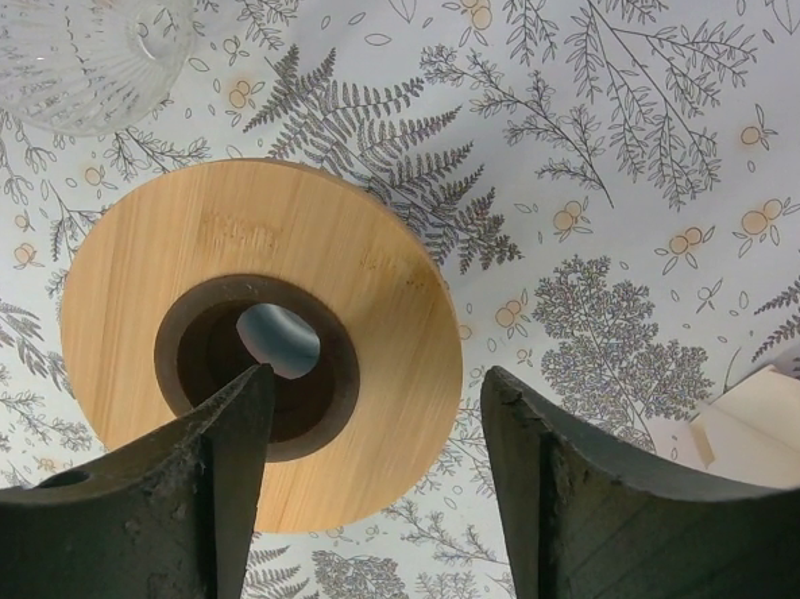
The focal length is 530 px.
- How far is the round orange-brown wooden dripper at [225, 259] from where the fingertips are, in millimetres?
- Around 53 millimetres to the round orange-brown wooden dripper at [225, 259].
